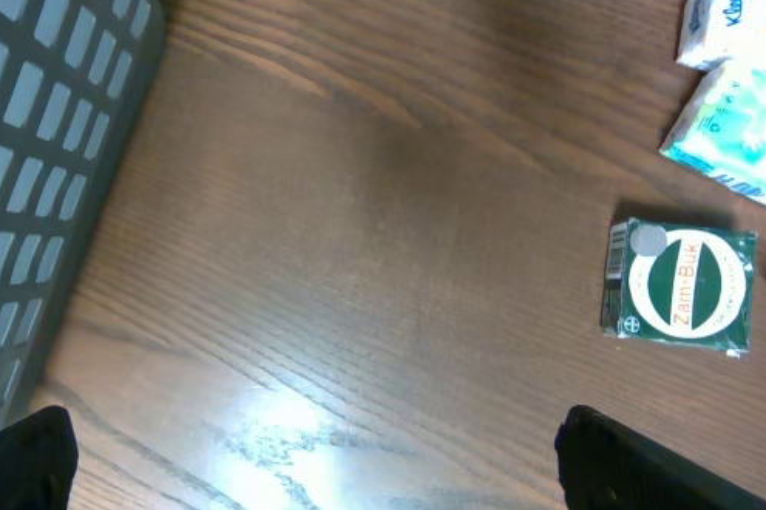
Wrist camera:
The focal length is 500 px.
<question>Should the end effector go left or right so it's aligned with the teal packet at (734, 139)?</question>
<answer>right</answer>
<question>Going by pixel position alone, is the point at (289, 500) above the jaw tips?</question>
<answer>no</answer>
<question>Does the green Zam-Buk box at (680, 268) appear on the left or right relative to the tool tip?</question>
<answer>right</answer>
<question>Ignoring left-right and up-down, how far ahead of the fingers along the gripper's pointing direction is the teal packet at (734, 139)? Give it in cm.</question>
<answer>18.4 cm</answer>
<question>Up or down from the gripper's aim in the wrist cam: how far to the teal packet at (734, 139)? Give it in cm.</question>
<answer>1.6 cm up</answer>
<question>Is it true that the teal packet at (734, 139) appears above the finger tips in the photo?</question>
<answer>yes</answer>
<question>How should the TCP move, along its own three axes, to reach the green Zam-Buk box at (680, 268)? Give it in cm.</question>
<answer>19.1 cm right / 4.5 cm down / 15.8 cm forward</answer>
